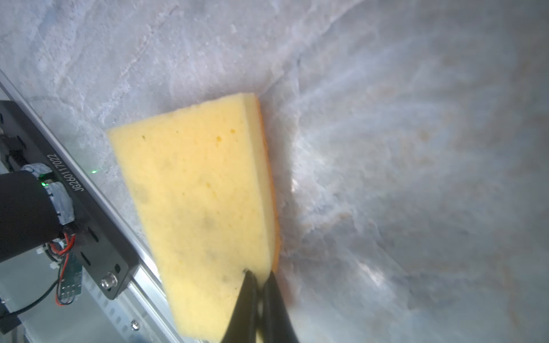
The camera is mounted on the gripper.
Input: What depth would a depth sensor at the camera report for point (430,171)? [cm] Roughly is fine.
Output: 7 cm from the camera.
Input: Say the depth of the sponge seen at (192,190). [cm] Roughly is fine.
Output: 9 cm, roughly.
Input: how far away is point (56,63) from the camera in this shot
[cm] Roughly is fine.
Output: Roughly 14 cm from the viewpoint.
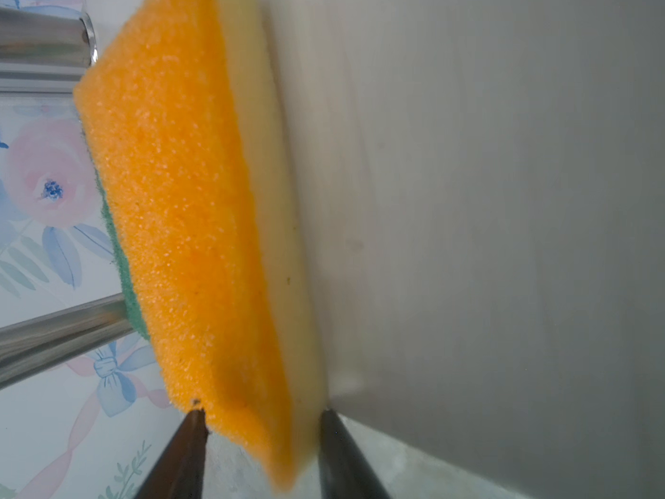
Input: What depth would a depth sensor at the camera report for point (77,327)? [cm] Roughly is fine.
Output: 16 cm from the camera.
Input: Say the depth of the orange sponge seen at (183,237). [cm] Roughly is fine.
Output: 8 cm, roughly.
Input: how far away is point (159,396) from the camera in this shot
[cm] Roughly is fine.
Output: Roughly 47 cm from the viewpoint.
